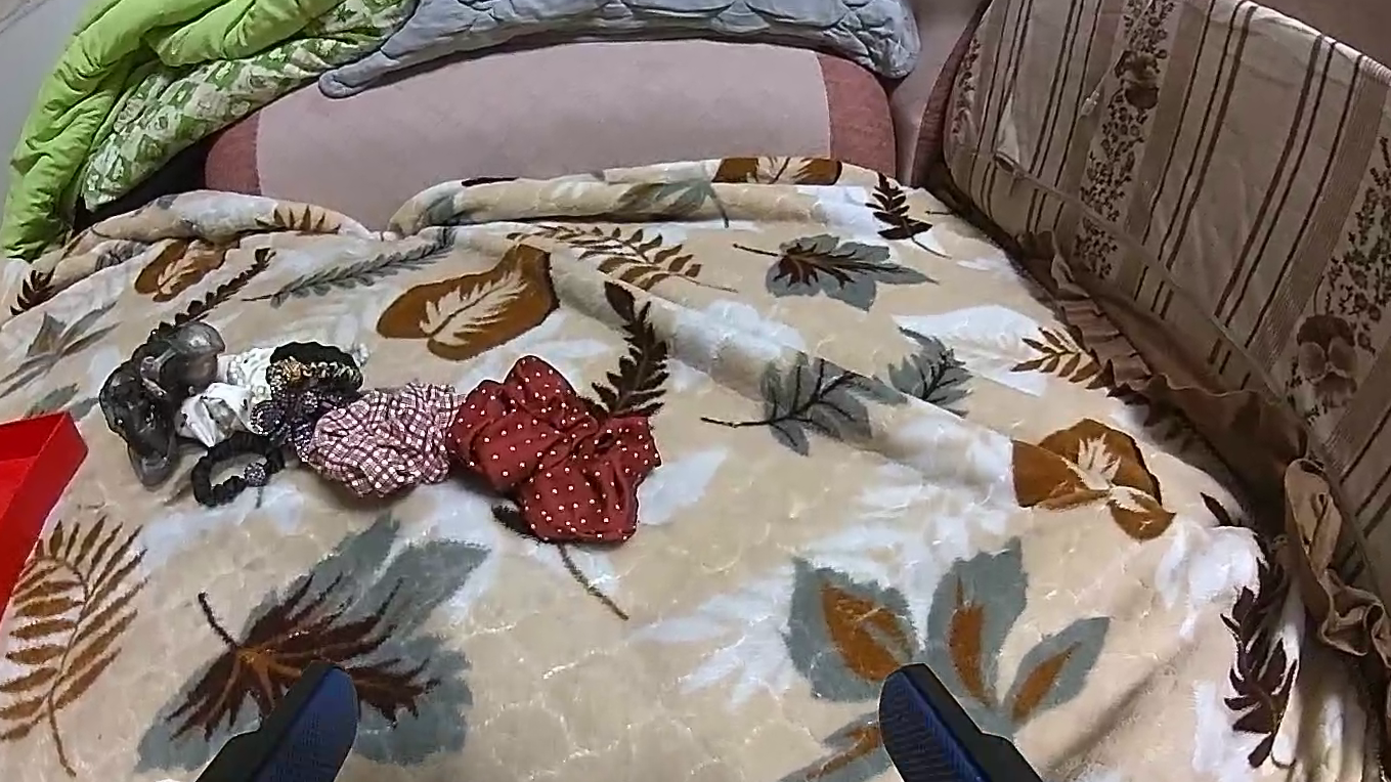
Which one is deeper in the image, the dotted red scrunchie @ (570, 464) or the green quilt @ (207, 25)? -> The green quilt.
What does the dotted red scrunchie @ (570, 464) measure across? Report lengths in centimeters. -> 8.6 centimeters.
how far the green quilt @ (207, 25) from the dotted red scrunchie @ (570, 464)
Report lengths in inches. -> 27.7 inches.
